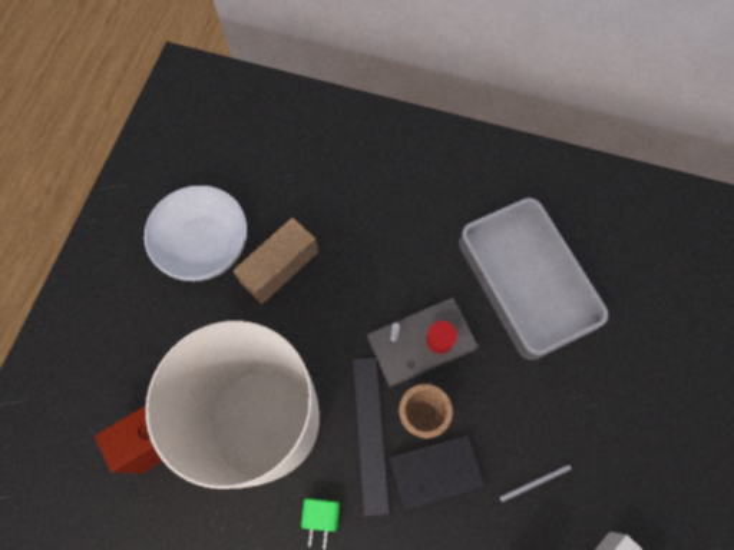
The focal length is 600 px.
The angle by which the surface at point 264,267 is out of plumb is 90°.
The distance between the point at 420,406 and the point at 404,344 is 59 millimetres.
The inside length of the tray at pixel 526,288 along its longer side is 139 millimetres.
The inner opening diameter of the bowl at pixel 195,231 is 98 millimetres.
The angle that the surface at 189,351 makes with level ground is 89°.
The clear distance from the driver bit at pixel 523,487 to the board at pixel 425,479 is 15 millimetres.
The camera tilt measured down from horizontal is 71°.
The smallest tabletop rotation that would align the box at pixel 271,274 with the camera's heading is 45°.
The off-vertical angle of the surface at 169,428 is 1°.
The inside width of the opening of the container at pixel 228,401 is 112 millimetres.
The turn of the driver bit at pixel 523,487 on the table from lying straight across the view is 23°.
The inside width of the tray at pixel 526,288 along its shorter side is 81 millimetres.
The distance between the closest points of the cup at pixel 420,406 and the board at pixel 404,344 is 17 millimetres.
